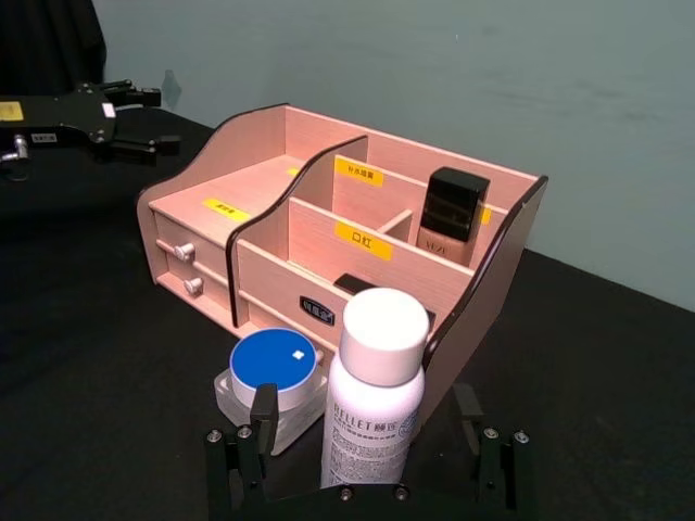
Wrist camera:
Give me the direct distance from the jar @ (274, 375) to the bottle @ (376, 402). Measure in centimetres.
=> 10.3 cm
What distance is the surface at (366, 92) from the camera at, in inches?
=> 23.0 in
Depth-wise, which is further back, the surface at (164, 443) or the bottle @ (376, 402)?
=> The surface at (164, 443)
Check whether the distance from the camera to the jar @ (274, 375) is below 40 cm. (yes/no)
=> Yes
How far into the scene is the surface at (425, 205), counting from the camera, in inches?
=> 12.3 in
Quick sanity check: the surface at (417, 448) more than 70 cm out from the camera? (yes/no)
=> No
